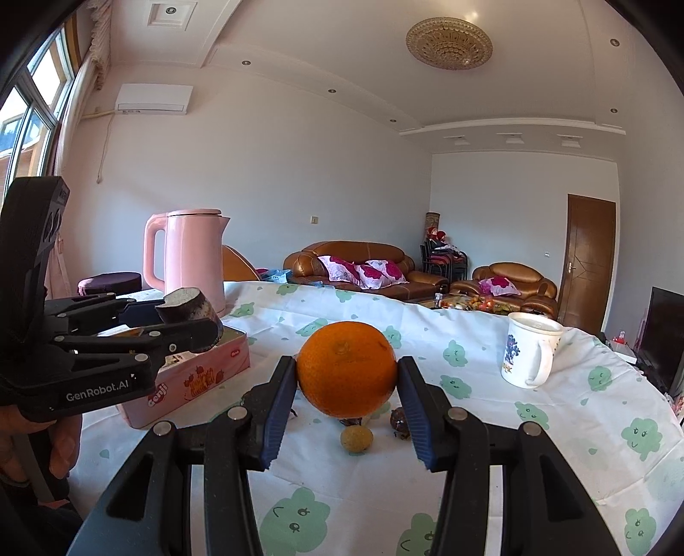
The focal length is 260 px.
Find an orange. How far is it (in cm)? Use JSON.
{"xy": [345, 362], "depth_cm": 10.4}
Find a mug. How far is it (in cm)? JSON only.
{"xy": [533, 338], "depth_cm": 29.0}
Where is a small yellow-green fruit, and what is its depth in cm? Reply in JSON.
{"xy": [355, 439], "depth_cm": 20.1}
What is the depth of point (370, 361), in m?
0.105
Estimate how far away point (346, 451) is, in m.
0.206
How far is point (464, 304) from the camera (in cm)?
204.9
